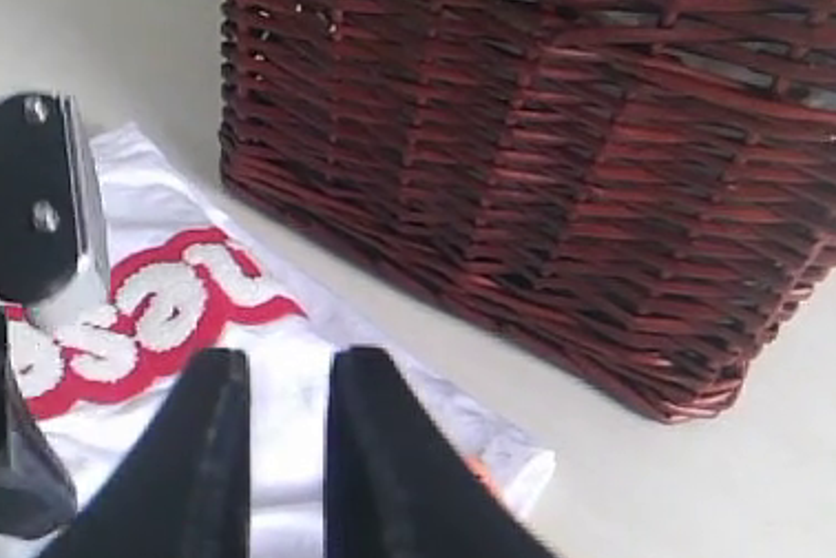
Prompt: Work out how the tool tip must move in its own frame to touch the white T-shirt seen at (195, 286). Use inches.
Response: 1.6 in to the left / 7.6 in down / 15.1 in forward.

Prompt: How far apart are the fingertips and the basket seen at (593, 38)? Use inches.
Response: 11.2 in.

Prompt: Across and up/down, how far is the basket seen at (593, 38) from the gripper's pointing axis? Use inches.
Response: 4.3 in to the right / 1.2 in down.

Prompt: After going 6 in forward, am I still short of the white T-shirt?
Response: Yes.

